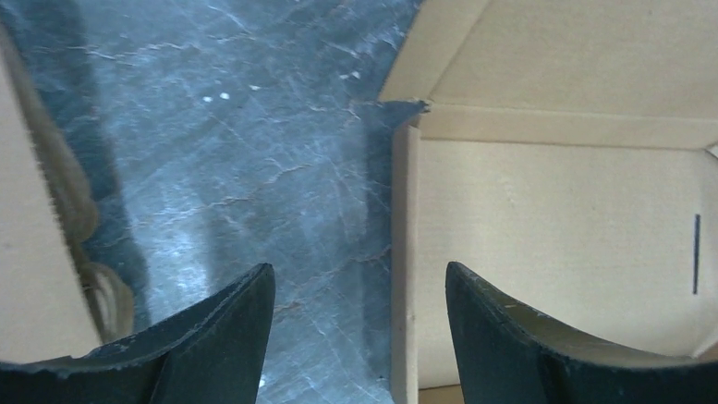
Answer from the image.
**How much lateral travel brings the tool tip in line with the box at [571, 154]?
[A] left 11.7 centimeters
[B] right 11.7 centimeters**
B

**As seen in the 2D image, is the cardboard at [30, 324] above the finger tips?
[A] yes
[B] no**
B

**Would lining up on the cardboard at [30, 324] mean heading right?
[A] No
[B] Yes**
A

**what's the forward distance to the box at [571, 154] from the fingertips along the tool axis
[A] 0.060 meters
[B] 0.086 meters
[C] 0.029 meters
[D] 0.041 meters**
B

